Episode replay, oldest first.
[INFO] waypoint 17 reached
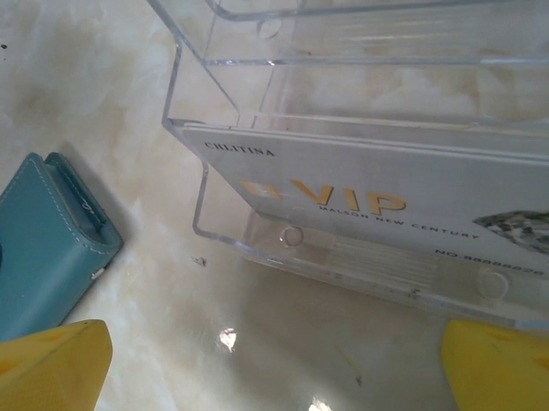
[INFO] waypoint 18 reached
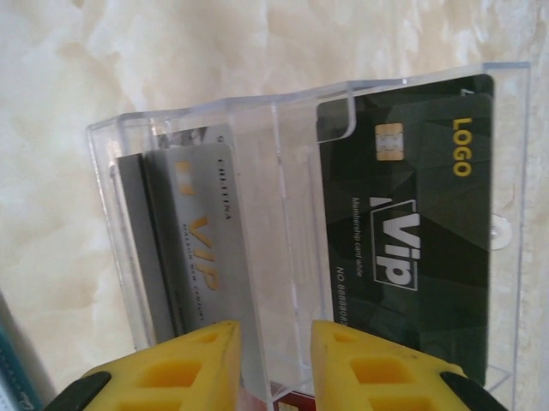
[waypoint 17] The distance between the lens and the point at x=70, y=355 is 0.078m.
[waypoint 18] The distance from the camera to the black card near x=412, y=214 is 0.102m.
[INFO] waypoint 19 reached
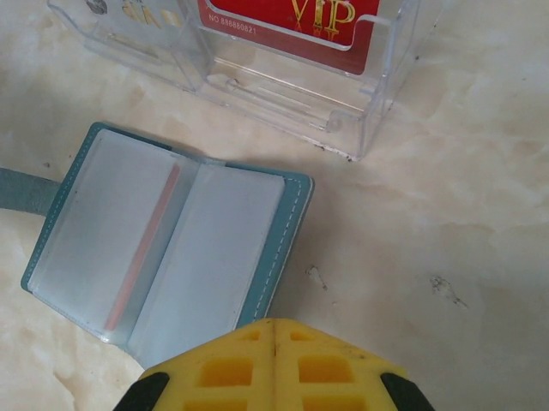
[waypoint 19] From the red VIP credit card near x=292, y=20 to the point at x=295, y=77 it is 0.038m.
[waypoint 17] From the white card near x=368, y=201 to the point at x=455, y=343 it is 0.046m.
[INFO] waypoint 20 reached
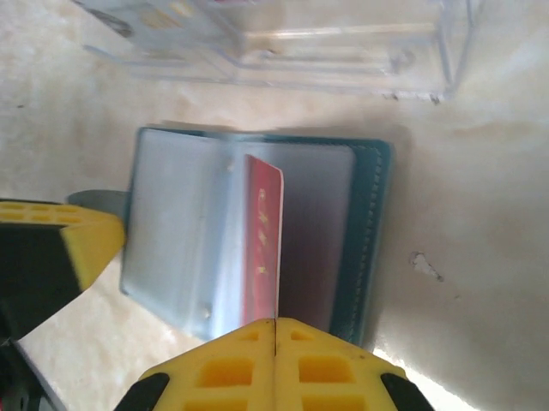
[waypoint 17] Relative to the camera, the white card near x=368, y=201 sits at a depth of 0.079m.
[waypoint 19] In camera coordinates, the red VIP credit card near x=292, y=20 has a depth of 0.135m.
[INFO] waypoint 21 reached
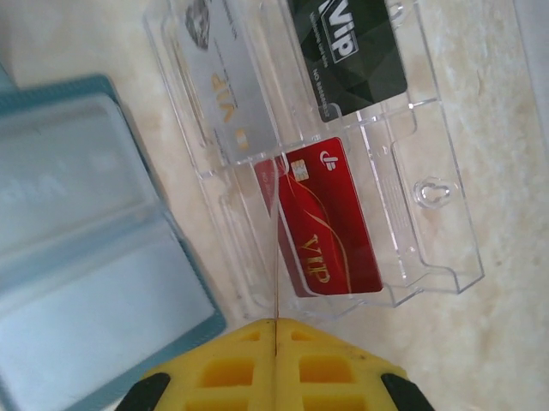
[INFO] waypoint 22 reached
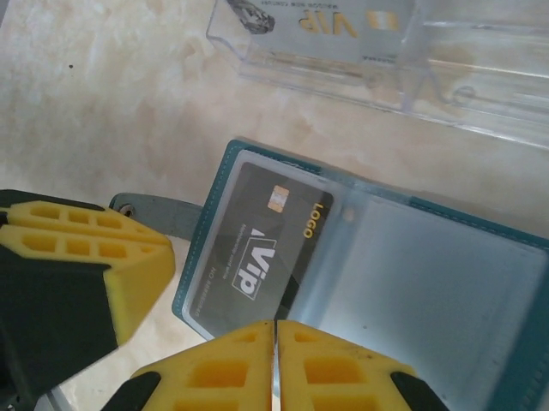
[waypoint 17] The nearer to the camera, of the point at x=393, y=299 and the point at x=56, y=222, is the point at x=393, y=299.
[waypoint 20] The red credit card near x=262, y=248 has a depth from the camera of 0.112m.
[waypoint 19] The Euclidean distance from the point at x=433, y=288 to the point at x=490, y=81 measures 0.093m.
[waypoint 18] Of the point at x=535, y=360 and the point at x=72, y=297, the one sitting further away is the point at x=535, y=360.
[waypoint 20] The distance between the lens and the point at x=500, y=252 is 0.100m.
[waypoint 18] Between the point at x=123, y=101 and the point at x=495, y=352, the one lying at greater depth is the point at x=495, y=352.
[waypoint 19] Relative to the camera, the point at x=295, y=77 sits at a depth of 0.172m.
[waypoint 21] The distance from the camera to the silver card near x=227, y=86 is 0.180m.
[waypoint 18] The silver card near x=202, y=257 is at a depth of 0.110m.
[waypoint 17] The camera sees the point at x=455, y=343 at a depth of 0.087m.
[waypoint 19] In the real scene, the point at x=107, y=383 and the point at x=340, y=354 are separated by 0.146m, point to point.
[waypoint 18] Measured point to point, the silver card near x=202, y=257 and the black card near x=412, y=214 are 0.067m apart.
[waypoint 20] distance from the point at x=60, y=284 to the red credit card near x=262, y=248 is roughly 0.112m
